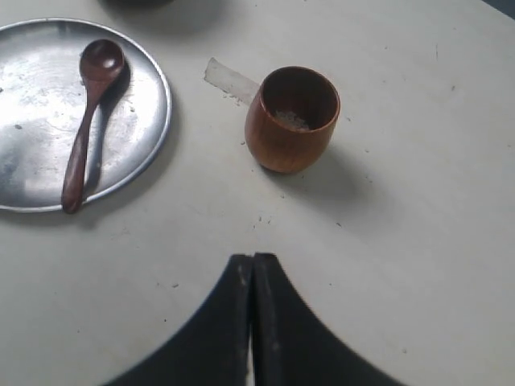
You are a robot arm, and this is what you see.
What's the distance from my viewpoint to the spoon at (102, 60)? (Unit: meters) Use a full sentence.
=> The spoon at (102, 60) sits 0.379 meters from the camera.
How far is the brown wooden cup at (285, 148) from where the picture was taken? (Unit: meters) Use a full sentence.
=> The estimated depth of the brown wooden cup at (285, 148) from the camera is 0.313 meters.
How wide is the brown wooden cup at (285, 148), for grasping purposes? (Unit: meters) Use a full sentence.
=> The width of the brown wooden cup at (285, 148) is 0.069 meters.
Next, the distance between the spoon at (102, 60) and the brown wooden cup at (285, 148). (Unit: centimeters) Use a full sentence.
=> The actual distance between the spoon at (102, 60) and the brown wooden cup at (285, 148) is close to 20.1 centimeters.
